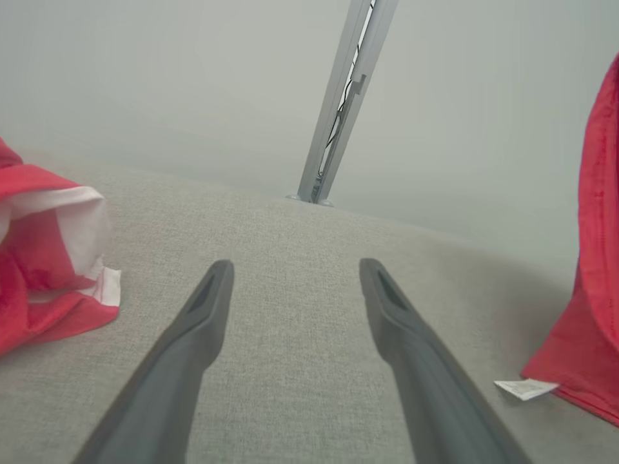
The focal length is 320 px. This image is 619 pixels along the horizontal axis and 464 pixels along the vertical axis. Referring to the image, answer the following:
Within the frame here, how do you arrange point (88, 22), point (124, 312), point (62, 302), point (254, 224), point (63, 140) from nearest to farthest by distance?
1. point (62, 302)
2. point (124, 312)
3. point (254, 224)
4. point (88, 22)
5. point (63, 140)

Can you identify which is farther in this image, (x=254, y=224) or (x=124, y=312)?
(x=254, y=224)

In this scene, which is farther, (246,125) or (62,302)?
(246,125)

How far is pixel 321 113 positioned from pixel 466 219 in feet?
1.375

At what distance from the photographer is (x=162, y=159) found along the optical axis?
0.622 metres

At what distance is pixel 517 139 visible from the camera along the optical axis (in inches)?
25.11

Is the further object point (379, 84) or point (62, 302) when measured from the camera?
point (379, 84)

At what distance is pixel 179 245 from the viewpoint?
0.251 meters

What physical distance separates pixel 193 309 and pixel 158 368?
0.018 m

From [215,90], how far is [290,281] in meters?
0.450

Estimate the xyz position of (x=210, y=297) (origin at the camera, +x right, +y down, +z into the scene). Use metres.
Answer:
(-0.027, 0.018, 0.086)

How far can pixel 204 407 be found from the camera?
0.158 meters

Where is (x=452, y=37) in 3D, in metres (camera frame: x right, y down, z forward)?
(0.246, -0.336, 0.536)

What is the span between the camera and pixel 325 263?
287mm

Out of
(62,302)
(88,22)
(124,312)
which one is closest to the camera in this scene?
(62,302)

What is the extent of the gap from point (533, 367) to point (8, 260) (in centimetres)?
32.8

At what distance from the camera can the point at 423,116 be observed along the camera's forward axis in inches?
24.03

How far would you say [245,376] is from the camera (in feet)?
0.579

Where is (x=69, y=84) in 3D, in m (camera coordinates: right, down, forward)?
(-0.427, -0.262, 0.532)

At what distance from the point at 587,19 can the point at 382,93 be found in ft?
1.212

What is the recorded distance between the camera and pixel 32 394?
0.139 meters

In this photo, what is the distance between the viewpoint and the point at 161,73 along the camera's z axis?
53.4 cm

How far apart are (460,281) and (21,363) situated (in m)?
0.347
